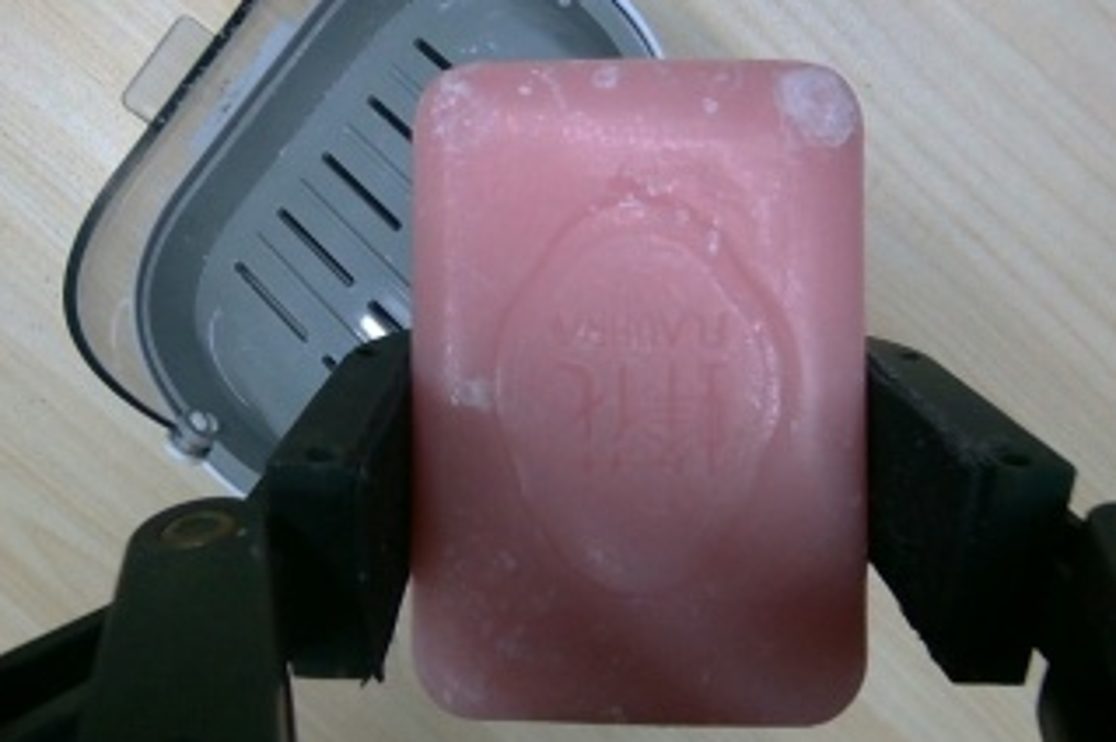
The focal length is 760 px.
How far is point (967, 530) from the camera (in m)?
0.07
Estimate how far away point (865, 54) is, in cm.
19.0
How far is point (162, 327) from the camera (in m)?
0.17
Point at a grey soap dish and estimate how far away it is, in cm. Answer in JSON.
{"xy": [239, 267], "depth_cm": 17.8}
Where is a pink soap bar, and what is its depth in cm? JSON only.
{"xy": [641, 383], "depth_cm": 8.2}
